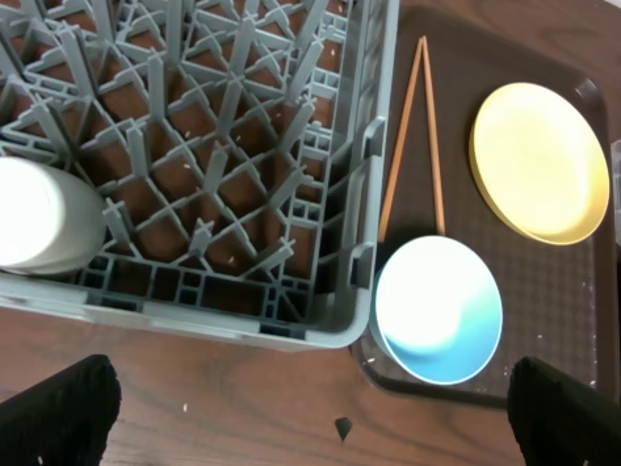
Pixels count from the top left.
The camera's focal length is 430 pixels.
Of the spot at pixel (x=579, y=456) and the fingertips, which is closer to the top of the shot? The fingertips
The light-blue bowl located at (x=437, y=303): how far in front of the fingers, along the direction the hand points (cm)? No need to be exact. Roughly 25 centimetres
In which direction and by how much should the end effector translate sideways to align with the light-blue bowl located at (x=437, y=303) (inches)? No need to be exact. Right by 5 inches
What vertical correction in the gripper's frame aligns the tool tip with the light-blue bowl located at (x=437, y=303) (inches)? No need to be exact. Down by 6 inches
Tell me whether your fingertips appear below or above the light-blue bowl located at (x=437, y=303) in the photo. Below
